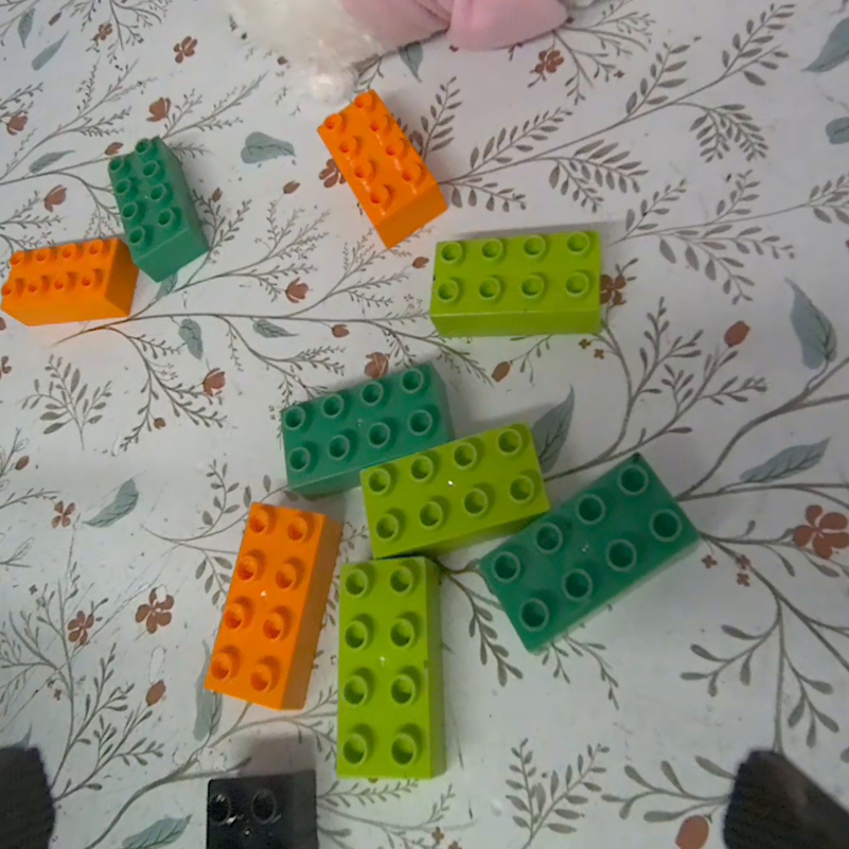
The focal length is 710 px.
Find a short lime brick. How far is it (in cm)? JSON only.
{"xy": [387, 732], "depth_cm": 22.9}
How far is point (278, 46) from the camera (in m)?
0.34
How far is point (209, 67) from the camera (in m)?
0.41
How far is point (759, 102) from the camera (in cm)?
29.2
